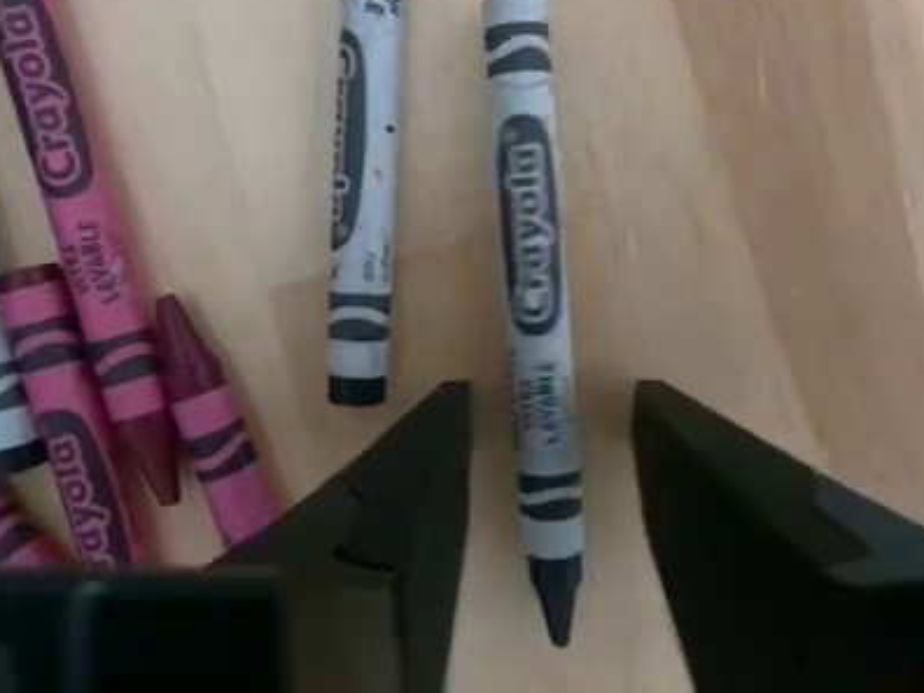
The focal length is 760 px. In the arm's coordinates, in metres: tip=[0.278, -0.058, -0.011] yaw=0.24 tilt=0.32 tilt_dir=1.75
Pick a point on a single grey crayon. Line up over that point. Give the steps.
Single grey crayon: at (530, 274)
Where the gripper would land: (558, 407)
Offset right in the image ≈ -0.004 m
Offset up in the image ≈ 0.020 m
Image right, in the arm's axes = (cos(yaw), sin(yaw)) = (cos(0.24), sin(0.24)) = (0.971, 0.238)
Image up, in the arm's axes = (-sin(yaw), cos(yaw)) = (-0.238, 0.971)
Move = offset right × image right + offset up × image up = -0.004 × (0.971, 0.238) + 0.020 × (-0.238, 0.971) = (-0.009, 0.018) m
Goal = tip + move = (0.278, -0.058) + (-0.009, 0.018) = (0.269, -0.040) m
Length of the move = √((-0.009)² + 0.018²) = 0.02012 m
Lined up before moving (within 0.02 m)? 0.02012 ≥ 0.02, so no
